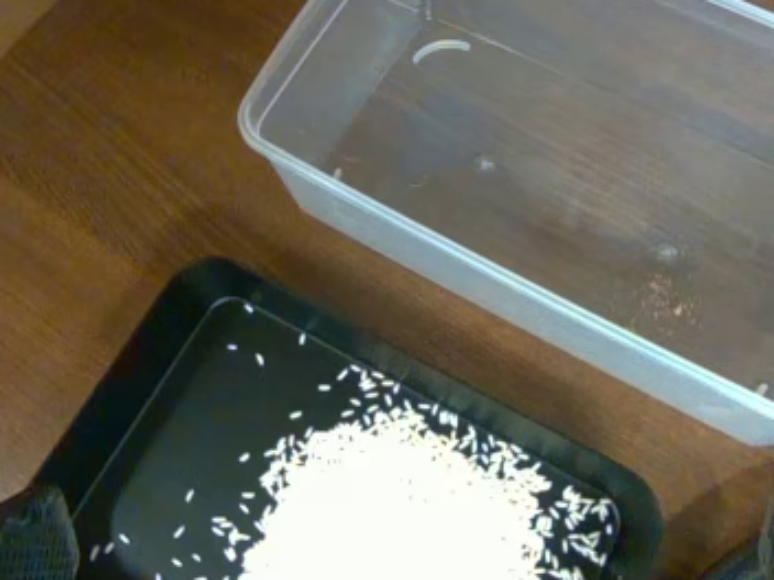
[request] How much lateral travel brings the tool tip in line with the black tray at (190, 407) (millimetres)?
[reply] For the black tray at (190, 407): 127 mm left.
[request] Going 180 mm along the direction the fingers point: short of the black tray at (190, 407) still? (yes/no)
[reply] yes
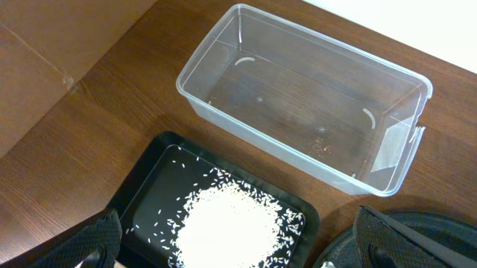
[request] How much lateral travel brings the tool tip in line with the black tray at (159, 181) (millimetres)?
[reply] For the black tray at (159, 181): 127 mm left.
[request] Going 430 mm along the direction the fingers point: short of the black tray at (159, 181) still? (yes/no)
[reply] no
